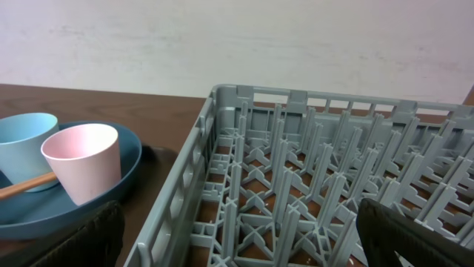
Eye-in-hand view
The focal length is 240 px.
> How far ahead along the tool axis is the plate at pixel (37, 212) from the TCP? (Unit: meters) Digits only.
0.14
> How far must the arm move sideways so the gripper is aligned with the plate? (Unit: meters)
0.23 left
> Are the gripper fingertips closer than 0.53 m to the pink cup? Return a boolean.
true
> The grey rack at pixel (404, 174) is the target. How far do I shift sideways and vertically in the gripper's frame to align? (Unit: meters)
0.21 right, then 0.10 down
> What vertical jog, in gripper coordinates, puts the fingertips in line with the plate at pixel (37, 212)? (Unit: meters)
0.13 down
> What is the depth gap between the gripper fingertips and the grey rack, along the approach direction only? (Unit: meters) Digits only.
0.18
